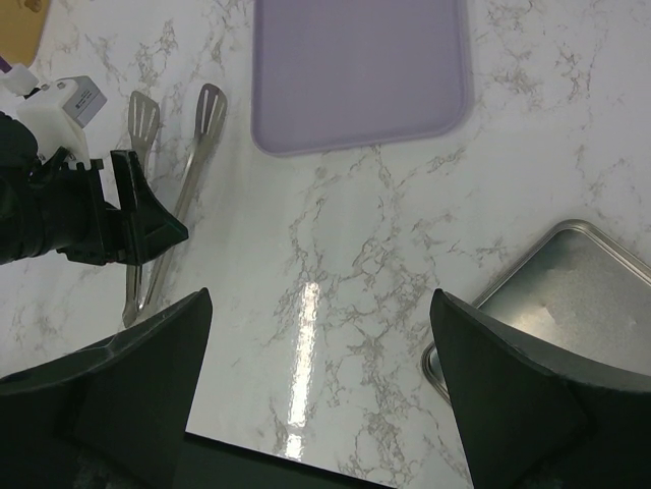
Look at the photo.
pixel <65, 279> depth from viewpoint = 493 millimetres
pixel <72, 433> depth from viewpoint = 68 millimetres
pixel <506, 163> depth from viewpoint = 355 millimetres
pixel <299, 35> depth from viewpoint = 439 millimetres
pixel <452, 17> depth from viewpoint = 388 millimetres
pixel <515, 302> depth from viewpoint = 335 millimetres
